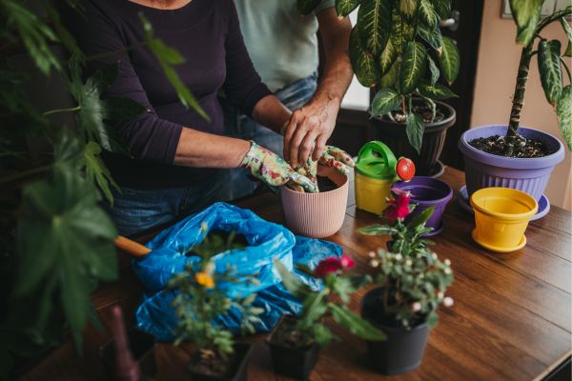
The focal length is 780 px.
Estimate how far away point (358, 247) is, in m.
1.560
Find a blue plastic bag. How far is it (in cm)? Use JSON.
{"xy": [239, 260], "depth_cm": 134.9}
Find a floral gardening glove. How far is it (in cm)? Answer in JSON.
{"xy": [274, 169], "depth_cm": 161.4}
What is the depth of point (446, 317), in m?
1.367
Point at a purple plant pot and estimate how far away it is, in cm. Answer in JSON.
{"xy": [508, 166], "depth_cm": 160.2}
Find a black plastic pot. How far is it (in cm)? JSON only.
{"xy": [397, 340], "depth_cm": 123.1}
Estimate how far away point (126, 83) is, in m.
1.578
